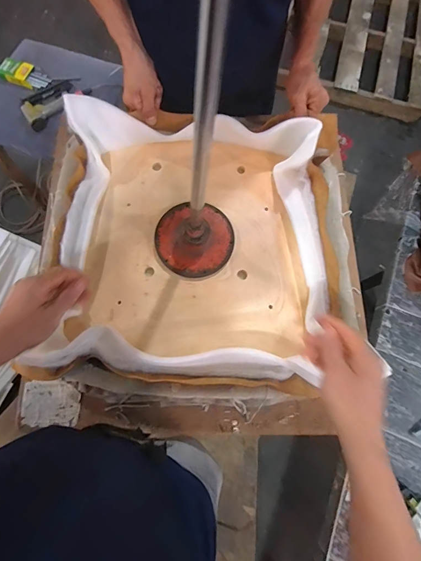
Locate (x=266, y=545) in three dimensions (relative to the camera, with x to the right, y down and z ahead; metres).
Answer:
(0.222, 1.066, 1.461)

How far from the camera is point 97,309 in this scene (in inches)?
23.36

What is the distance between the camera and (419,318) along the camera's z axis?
97.3 centimetres

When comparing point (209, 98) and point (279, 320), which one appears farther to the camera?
point (279, 320)

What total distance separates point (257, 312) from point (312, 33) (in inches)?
20.08

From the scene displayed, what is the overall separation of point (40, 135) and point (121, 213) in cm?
73.9

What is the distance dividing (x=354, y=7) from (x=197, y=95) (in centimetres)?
255.3

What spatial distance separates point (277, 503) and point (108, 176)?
1.486 meters

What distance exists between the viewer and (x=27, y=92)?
1.131 m

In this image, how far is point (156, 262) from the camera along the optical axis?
60.8 cm

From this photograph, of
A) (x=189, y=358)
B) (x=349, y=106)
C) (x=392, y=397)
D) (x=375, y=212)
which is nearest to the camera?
(x=189, y=358)

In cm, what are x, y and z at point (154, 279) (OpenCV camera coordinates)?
(-10.2, -0.2, 60.3)

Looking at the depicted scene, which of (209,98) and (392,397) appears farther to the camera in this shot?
(392,397)

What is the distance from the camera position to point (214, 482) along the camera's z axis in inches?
22.51

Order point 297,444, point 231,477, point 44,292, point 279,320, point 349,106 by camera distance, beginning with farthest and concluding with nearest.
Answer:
point 349,106
point 297,444
point 231,477
point 279,320
point 44,292

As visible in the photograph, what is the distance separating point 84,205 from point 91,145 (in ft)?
0.403

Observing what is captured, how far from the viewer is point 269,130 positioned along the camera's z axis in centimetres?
63.3

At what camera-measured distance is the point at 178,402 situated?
59.4 cm

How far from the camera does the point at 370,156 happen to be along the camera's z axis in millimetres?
1985

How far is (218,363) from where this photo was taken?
544 millimetres

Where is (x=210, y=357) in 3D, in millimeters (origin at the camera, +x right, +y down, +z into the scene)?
(-1, 120, 543)

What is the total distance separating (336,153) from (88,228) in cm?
55.1

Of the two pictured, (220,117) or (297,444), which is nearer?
(220,117)
